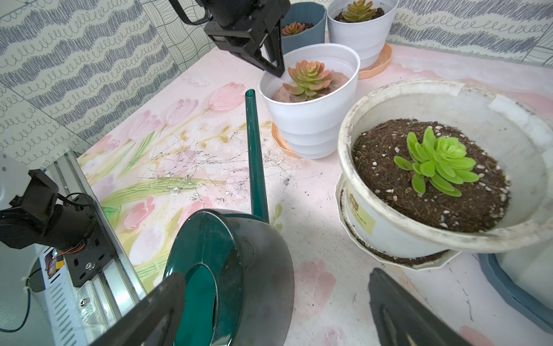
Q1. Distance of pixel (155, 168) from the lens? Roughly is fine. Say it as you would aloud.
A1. Forty-four centimetres.

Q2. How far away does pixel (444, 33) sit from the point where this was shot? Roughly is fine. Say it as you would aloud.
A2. Forty-four centimetres.

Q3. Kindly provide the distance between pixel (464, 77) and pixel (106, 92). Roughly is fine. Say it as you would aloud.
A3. Eighty-eight centimetres.

